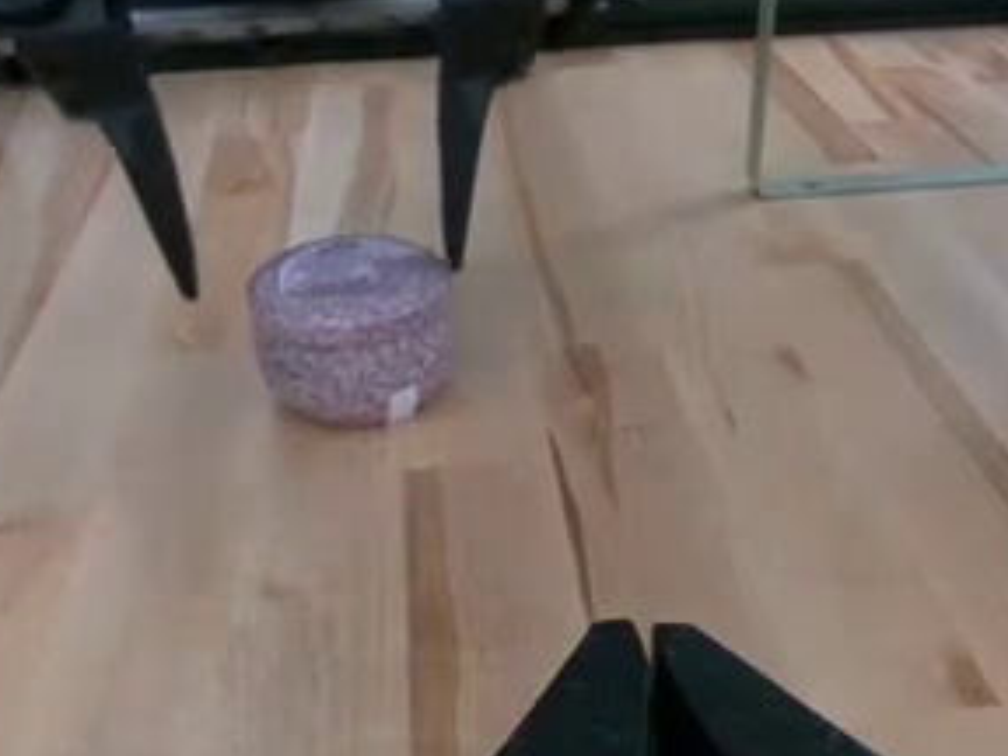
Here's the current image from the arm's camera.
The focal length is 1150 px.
What width must the gripper clear to close on the squat purple patterned holder?
Answer:
5.6 centimetres
